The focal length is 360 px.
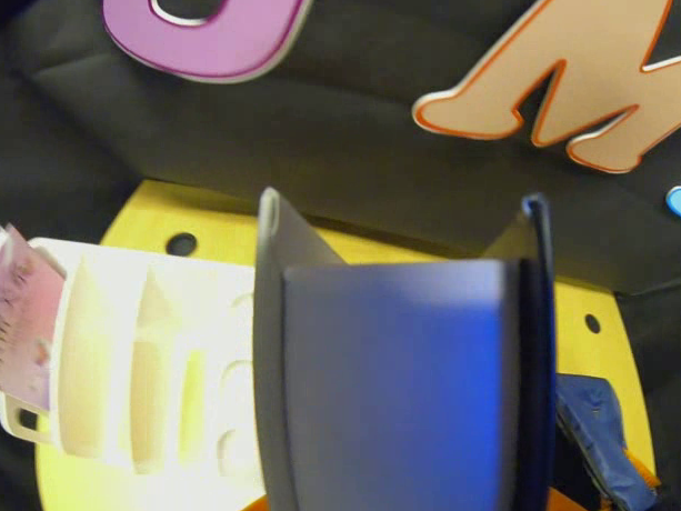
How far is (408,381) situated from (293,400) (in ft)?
0.081

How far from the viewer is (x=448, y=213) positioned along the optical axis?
1.567 ft

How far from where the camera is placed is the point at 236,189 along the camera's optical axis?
509 millimetres

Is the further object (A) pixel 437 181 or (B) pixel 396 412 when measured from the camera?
(A) pixel 437 181

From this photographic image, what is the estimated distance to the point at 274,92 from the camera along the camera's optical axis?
31.9 centimetres

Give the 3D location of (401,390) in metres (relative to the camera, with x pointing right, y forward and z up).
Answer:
(0.011, 0.063, -0.029)

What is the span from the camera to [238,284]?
32.4cm

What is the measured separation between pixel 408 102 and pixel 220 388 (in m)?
0.350

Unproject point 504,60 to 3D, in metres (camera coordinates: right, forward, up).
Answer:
(0.123, 0.233, 0.192)

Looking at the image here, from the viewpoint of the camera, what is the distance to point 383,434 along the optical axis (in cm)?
6.1

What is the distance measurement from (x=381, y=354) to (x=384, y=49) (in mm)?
296

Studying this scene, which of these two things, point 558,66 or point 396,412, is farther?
point 558,66

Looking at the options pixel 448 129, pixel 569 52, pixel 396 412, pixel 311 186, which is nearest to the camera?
pixel 396 412

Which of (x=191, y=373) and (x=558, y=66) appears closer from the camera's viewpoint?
(x=558, y=66)

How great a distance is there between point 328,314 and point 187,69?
33.0 centimetres

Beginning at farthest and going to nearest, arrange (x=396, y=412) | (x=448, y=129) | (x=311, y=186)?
(x=311, y=186) > (x=448, y=129) > (x=396, y=412)

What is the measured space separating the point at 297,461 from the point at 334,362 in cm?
2.8

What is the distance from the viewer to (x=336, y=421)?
65mm

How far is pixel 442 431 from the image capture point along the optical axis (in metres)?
0.058

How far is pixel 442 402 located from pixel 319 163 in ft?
1.309

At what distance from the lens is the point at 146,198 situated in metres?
0.590

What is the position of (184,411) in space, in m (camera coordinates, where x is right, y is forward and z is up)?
(-0.220, 0.400, -0.222)

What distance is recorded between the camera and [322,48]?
264mm
